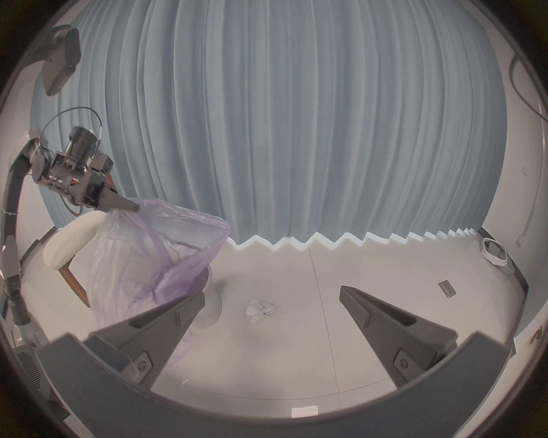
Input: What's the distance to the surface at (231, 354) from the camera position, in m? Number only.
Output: 0.405
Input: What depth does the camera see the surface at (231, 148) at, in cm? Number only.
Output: 60.0
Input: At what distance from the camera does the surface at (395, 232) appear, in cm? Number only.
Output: 81.9
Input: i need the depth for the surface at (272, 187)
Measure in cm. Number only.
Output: 67.0
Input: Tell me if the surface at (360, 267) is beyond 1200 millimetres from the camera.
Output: no
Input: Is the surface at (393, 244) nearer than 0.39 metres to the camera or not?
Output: no
